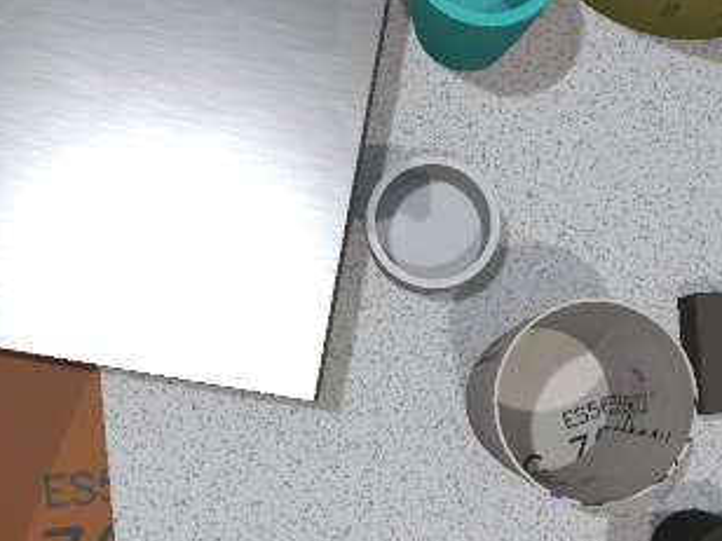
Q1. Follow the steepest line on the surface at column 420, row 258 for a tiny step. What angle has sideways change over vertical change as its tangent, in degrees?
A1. 90

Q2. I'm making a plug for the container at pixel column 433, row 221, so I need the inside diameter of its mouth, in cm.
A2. 5

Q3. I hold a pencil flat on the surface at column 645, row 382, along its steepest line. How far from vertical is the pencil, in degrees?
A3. 1

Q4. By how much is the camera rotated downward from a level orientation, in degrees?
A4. 82

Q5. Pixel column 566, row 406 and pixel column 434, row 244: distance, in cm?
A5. 9

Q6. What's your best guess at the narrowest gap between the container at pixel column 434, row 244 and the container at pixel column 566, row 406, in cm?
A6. 3

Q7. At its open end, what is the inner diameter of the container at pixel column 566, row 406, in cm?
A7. 7

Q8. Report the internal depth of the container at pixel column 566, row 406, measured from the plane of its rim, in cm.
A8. 10

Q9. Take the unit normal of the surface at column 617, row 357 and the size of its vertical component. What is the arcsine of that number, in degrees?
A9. 2

